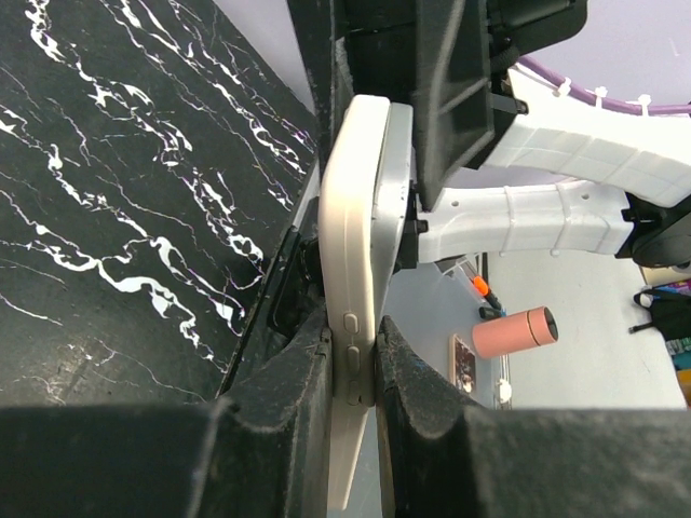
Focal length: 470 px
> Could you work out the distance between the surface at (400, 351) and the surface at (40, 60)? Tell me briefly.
Best guess: 0.401 metres.
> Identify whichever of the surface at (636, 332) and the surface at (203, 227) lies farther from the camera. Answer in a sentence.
The surface at (636, 332) is further.
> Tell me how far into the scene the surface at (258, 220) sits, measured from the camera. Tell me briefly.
0.500 metres from the camera.
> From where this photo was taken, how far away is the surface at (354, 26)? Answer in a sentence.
The surface at (354, 26) sits about 0.195 metres away.
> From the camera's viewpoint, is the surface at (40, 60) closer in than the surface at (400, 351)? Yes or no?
no
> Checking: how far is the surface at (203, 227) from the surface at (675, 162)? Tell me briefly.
Approximately 0.396 metres.
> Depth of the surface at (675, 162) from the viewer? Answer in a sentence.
Its depth is about 0.345 metres.
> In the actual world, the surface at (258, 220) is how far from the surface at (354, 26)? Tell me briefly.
0.324 metres or so.
